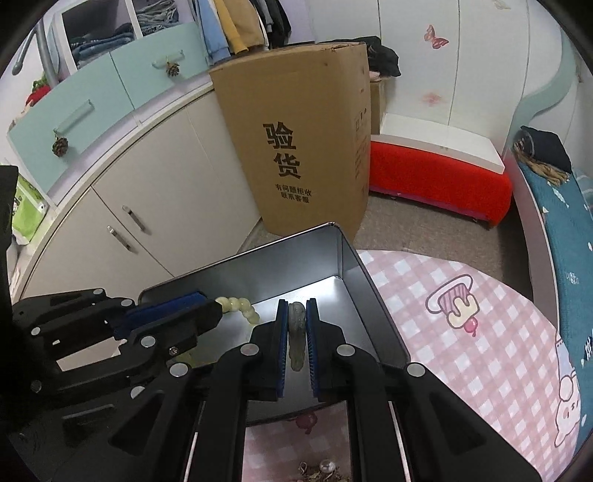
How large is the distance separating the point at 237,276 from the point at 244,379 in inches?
3.52

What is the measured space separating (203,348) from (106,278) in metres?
0.548

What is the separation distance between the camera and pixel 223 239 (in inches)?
36.52

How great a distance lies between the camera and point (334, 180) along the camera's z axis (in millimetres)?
745

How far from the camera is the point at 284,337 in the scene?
0.089 meters

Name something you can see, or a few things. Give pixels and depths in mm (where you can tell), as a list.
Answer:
- pink checked tablecloth [463,334]: 136 mm
- grey-green jade pendant [297,334]: 114 mm
- tall cardboard box [308,148]: 673 mm
- red bench [437,182]: 886 mm
- pearl [322,469]
- dark metal tin box [356,256]: 119 mm

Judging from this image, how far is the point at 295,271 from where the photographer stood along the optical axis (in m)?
0.165

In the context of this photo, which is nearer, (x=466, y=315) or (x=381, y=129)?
(x=466, y=315)

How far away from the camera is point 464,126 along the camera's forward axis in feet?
2.840

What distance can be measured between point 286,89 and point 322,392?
657 mm

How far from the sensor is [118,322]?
8.4 cm

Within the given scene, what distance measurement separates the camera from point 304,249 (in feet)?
0.482

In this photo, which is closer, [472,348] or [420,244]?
[472,348]

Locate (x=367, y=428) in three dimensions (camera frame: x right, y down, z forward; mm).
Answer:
(18, 47, 44)

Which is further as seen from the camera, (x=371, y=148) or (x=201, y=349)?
(x=371, y=148)

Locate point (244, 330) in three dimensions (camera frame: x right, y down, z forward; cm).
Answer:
(-4.3, 6.6, 17.2)

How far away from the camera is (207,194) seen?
0.772 metres

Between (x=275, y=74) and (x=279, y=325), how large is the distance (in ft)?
2.077
